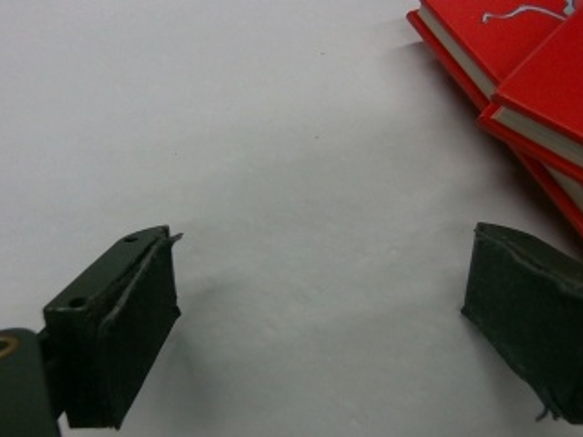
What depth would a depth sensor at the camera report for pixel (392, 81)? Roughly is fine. Around 14 centimetres.
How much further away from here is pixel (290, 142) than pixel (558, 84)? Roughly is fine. Around 4 centimetres deeper.
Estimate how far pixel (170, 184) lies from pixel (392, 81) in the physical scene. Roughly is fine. The distance is about 9 centimetres.
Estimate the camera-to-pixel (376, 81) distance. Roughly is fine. Pixel (376, 81) sits about 14 centimetres away.
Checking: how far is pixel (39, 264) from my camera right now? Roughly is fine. Pixel (39, 264) sits about 12 centimetres away.
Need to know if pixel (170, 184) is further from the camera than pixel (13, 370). yes
